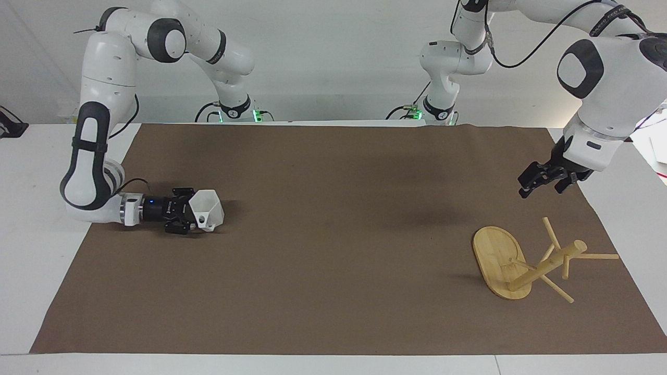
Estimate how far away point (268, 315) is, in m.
0.832
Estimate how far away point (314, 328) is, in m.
0.816
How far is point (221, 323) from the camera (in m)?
0.821
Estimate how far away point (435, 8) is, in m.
1.494
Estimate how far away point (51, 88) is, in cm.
176.3
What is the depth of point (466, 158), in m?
1.155
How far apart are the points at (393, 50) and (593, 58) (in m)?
1.248
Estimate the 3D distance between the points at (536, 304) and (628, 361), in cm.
22.6
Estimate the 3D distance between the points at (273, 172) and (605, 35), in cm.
89.7
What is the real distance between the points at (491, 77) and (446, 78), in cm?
85.4
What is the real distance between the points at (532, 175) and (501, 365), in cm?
47.0
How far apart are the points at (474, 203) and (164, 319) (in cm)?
96.2
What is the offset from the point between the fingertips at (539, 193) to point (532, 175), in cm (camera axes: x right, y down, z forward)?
-6.4, -3.7, -7.9
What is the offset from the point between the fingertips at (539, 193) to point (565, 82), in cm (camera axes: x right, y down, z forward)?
-5.1, -20.3, -15.1
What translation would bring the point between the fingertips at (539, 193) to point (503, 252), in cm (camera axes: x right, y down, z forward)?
2.7, 17.7, 20.7
